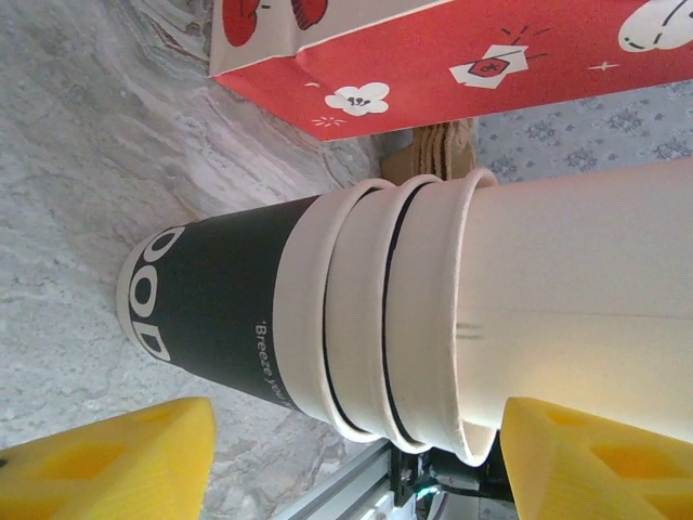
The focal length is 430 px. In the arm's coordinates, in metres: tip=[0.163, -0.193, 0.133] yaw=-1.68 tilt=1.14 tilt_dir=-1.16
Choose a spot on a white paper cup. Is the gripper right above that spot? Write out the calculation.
White paper cup: at (354, 330)
Going straight down, the gripper lands at: (52, 360)
Error right in the picture ≈ 0.013 m
Error up in the picture ≈ 0.018 m
Picture right, in the arm's axes = (cos(yaw), sin(yaw)) = (cos(-1.68), sin(-1.68)) = (-0.109, -0.994)
Picture up, in the arm's axes = (-sin(yaw), cos(yaw)) = (0.994, -0.109)
Move = error right × picture right + error up × picture up = 0.013 × (-0.109, -0.994) + 0.018 × (0.994, -0.109) = (0.016, -0.015) m
New position = tip + move = (0.163, -0.193) + (0.016, -0.015) = (0.179, -0.208) m
Length of the move = √(0.016² + (-0.015)²) = 0.022 m
Lined up (within 0.02 m)? 0.022 ≥ 0.02, so no
